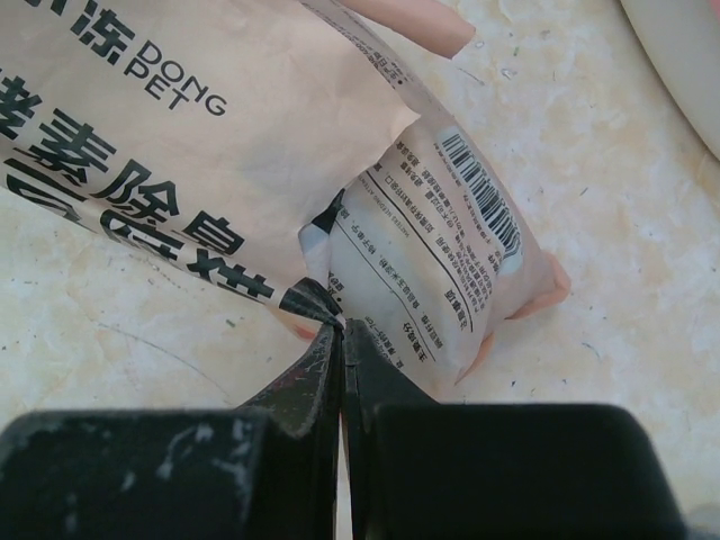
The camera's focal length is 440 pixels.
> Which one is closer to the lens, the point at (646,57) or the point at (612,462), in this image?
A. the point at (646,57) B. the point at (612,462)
B
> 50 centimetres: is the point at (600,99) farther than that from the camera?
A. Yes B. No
B
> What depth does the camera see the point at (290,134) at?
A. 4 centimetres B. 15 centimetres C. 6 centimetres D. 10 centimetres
B
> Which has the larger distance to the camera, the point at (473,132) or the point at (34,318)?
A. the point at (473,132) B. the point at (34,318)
A
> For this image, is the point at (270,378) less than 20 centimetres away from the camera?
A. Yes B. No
B
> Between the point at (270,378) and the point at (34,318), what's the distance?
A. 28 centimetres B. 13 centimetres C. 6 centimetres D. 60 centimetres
B
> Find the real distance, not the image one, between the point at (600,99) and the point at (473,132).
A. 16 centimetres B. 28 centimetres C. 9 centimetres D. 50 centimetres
C
